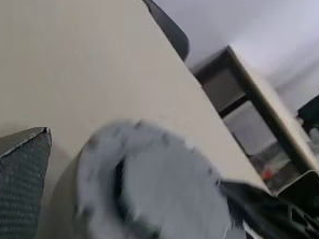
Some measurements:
In this image, the depth of point [140, 236] is roughly 161 millimeters.
The depth of the lid seen at [157, 208] is 166 millimeters.
Along the depth axis, point [72, 184] lies beyond point [28, 229] by 70 millimeters.
Between point [112, 167] and the lid seen at [157, 208], the distance is 25 millimeters.
Point [112, 167] lies at roughly 174 millimeters from the camera.
The picture puts point [106, 209] at a depth of 159 millimeters.
Comparing how far point [27, 214] and point [86, 193] are from the camera, the nearer is point [27, 214].
